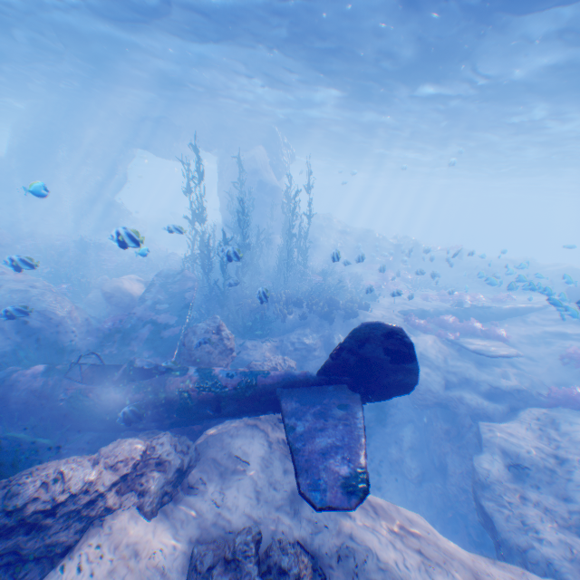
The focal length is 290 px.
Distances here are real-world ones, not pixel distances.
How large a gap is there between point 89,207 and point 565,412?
3600 cm

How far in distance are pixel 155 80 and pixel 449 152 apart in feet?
91.2

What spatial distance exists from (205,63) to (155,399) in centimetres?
1746

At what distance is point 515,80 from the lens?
14.4 meters

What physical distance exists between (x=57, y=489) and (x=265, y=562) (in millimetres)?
3179

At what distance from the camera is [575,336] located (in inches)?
536

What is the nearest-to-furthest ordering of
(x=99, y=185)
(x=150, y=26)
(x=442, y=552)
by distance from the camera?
(x=442, y=552) → (x=150, y=26) → (x=99, y=185)

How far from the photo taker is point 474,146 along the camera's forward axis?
26953mm

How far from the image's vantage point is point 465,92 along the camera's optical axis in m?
16.3

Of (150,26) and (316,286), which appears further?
(316,286)

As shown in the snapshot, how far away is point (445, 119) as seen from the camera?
20.7m

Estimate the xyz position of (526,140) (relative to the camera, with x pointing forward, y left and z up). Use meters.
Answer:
(23.70, -19.30, 12.26)

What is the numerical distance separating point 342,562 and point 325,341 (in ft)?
33.5

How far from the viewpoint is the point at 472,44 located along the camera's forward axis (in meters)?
11.9

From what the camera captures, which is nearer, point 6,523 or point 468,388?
point 6,523

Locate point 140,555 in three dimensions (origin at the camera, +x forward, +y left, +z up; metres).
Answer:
(4.08, 2.11, -3.74)

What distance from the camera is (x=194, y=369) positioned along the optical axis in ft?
21.1

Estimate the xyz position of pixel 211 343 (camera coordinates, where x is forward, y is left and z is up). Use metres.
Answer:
(8.13, 2.20, -1.49)

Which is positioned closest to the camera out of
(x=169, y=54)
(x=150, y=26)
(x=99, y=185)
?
(x=150, y=26)

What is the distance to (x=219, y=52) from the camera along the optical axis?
14.3m

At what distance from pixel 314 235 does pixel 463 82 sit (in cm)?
1626

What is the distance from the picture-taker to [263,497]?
5129 mm
